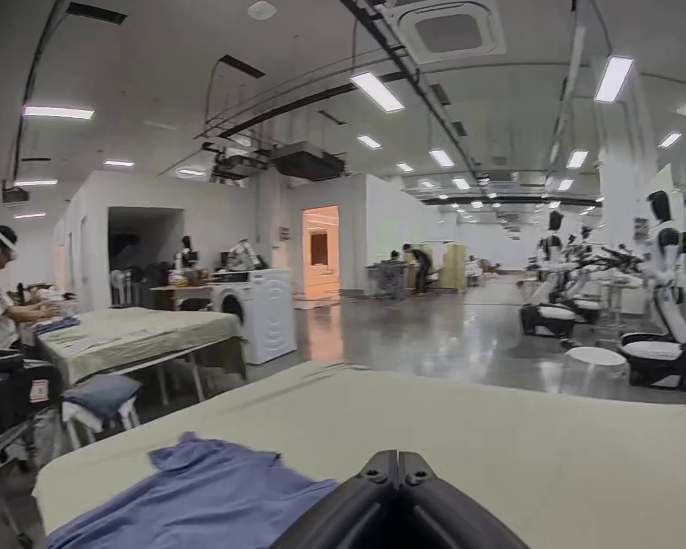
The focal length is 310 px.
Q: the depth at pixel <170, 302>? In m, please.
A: 3.48 m
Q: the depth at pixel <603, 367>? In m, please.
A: 1.05 m
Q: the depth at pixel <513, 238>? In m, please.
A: 7.14 m
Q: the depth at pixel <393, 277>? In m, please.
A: 7.01 m
